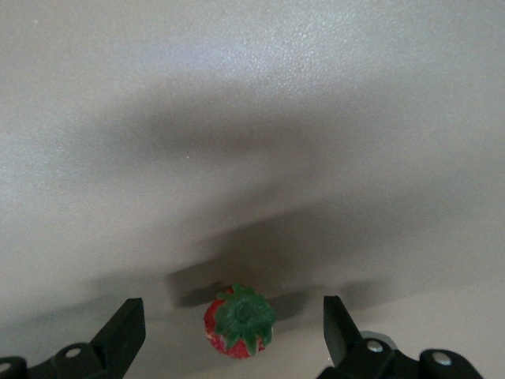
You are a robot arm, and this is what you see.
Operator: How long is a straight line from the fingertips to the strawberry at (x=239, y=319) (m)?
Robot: 0.025
